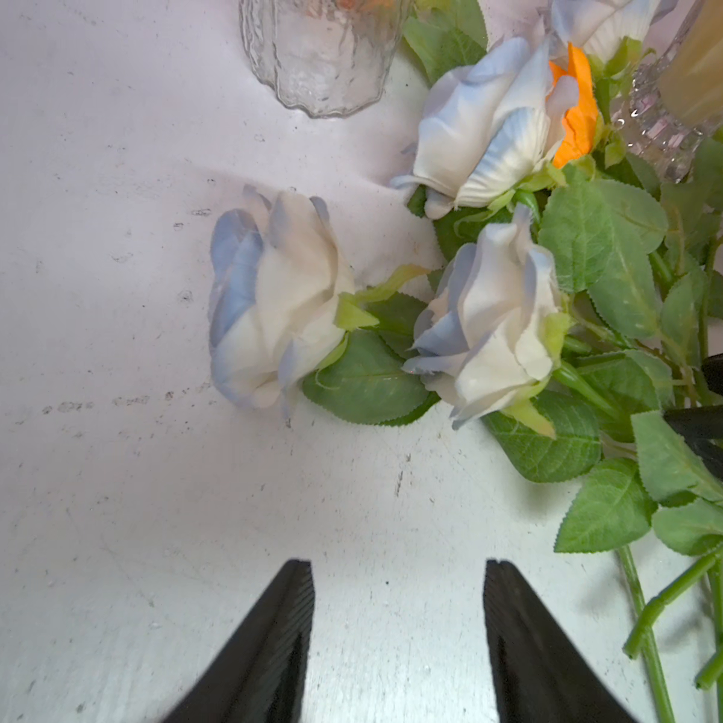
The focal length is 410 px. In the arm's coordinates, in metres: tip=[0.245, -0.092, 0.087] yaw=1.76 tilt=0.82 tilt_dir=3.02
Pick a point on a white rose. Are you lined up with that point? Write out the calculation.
White rose: at (282, 275)
Where the gripper would land if lowered straight down: (337, 544)
Gap right in the image ≈ -0.031 m
Gap up in the image ≈ 0.079 m
Image right, in the arm's axes = (cos(yaw), sin(yaw)) = (cos(1.76), sin(1.76)) = (-0.188, 0.982)
Image up, in the arm's axes = (-sin(yaw), cos(yaw)) = (-0.982, -0.188)
Move = gap right * image right + gap up * image up = -0.031 * (-0.188, 0.982) + 0.079 * (-0.982, -0.188) = (-0.072, -0.045) m
Target = tip + move = (0.245, -0.092) + (-0.072, -0.045) = (0.173, -0.137) m
Length of the move = sqrt((-0.072)^2 + (-0.045)^2) = 0.085 m
Lined up (within 0.02 m)? 0.085 >= 0.02, so no
